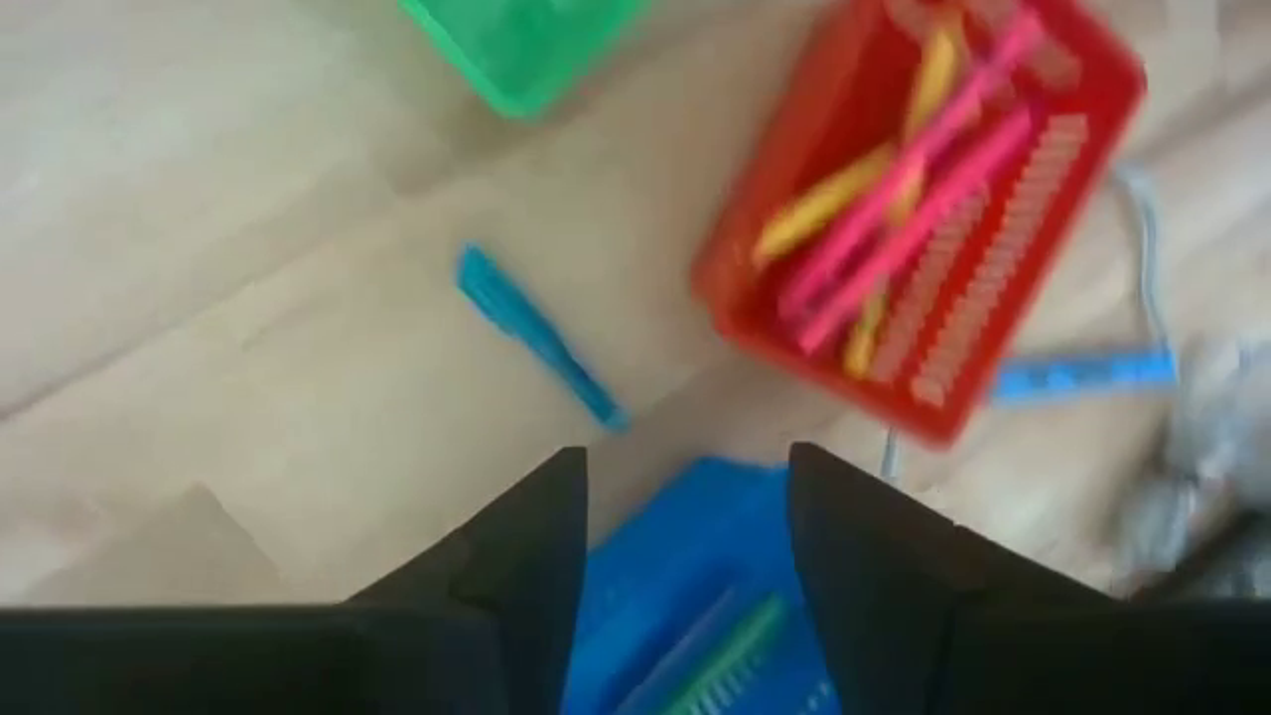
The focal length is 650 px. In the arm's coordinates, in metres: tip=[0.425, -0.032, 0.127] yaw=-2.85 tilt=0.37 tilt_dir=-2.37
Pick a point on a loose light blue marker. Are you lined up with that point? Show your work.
Loose light blue marker: at (525, 322)
Going straight down, the gripper lands at: (537, 347)
Gap right in the picture ≈ -0.003 m
Gap up in the picture ≈ 0.009 m
Picture right, in the arm's axes = (cos(yaw), sin(yaw)) = (cos(-2.85), sin(-2.85)) = (-0.958, -0.287)
Picture up, in the arm's axes = (-sin(yaw), cos(yaw)) = (0.287, -0.958)
Move = gap right × picture right + gap up × picture up = -0.003 × (-0.958, -0.287) + 0.009 × (0.287, -0.958) = (0.005, -0.008) m
New position = tip + move = (0.425, -0.032) + (0.005, -0.008) = (0.430, -0.040) m
Length of the move = √(0.005² + (-0.008)²) = 0.009 m
Lined up (within 0.02 m)? 0.009 < 0.02, so yes
